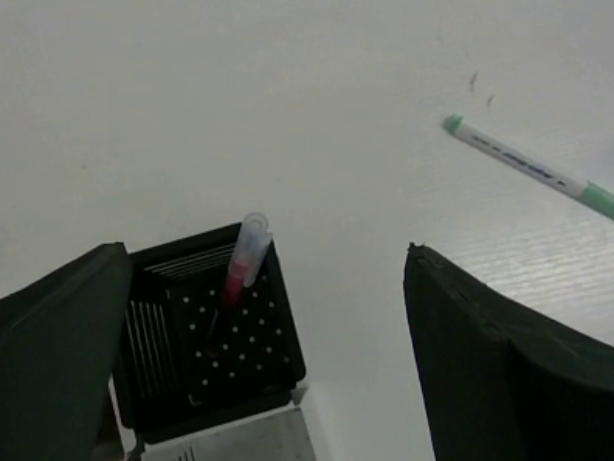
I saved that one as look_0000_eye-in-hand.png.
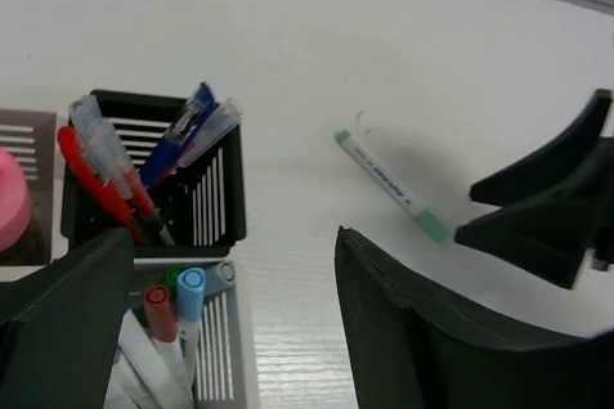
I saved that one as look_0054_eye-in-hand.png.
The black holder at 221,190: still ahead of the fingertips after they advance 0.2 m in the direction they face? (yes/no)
No
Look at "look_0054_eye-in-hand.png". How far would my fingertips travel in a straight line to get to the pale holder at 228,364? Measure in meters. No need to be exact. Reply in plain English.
It's 0.11 m.
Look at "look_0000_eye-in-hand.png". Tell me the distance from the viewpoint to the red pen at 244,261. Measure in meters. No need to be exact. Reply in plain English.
About 0.28 m.
